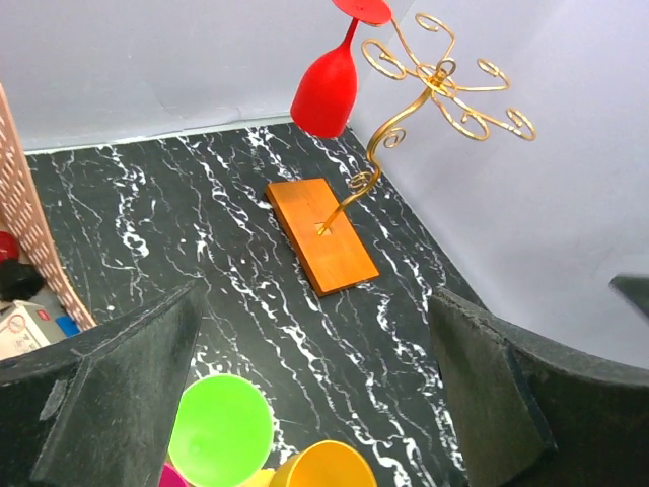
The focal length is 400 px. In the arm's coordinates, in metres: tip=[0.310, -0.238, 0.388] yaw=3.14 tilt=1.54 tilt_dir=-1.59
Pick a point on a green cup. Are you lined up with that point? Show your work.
Green cup: at (221, 436)
Where the gripper would land if lowered straight down: (190, 429)
Gap right in the picture: about 0.027 m
Gap up in the picture: about -0.001 m
Picture right, in the arm's axes = (cos(yaw), sin(yaw)) = (cos(3.14), sin(3.14)) = (-1.000, 0.002)
Picture up, in the arm's axes = (-sin(yaw), cos(yaw)) = (-0.002, -1.000)
Move = gap right * picture right + gap up * picture up = 0.027 * (-1.000, 0.002) + (-0.001) * (-0.002, -1.000) = (-0.027, 0.001) m
Goal = tip + move = (0.310, -0.238) + (-0.027, 0.001) = (0.283, -0.237) m
Length of the move = sqrt((-0.027)^2 + 0.001^2) = 0.027 m
Lined up (within 0.02 m)? 0.027 >= 0.02, so no
